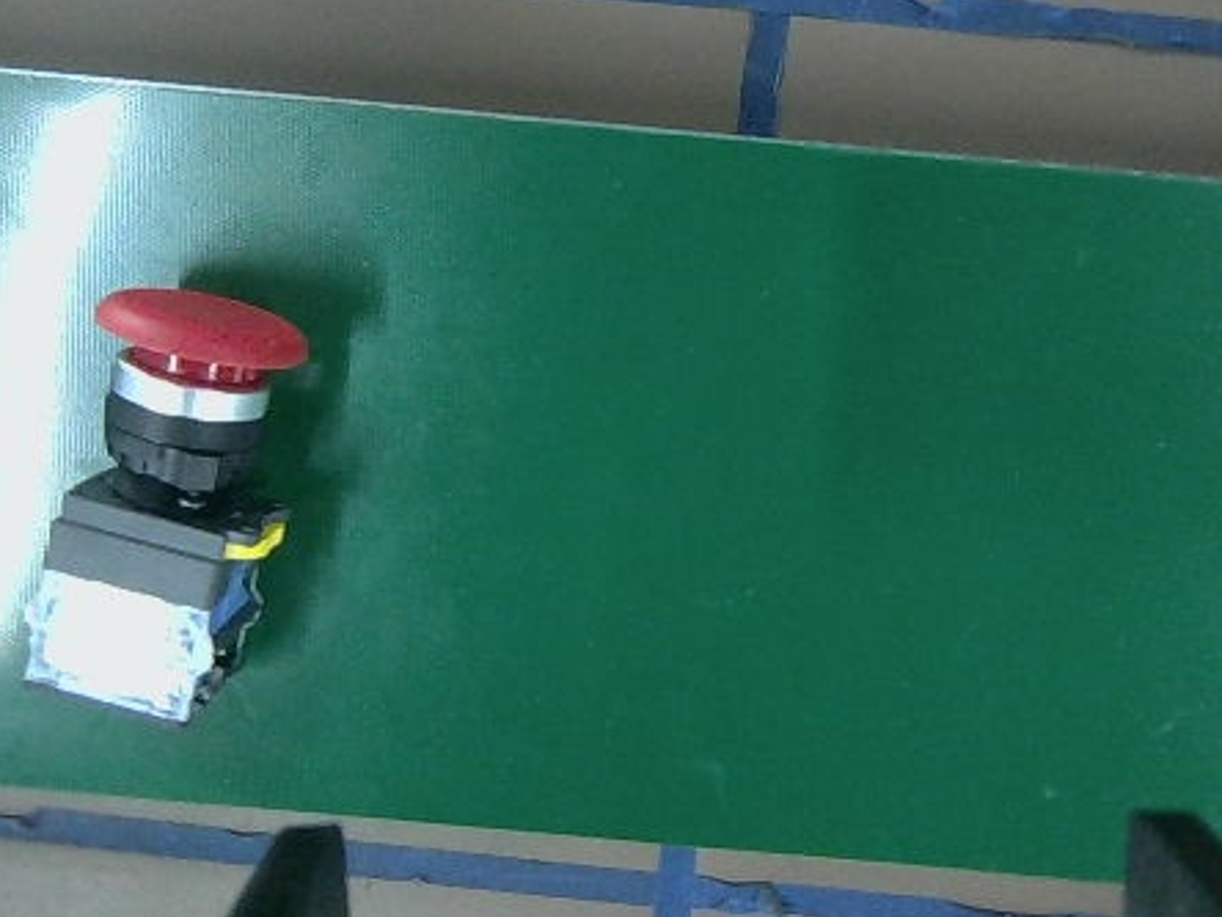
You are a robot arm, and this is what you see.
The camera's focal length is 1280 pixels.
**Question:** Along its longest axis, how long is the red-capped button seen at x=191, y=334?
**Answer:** ~0.038 m

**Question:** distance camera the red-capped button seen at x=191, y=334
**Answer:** ~0.235 m

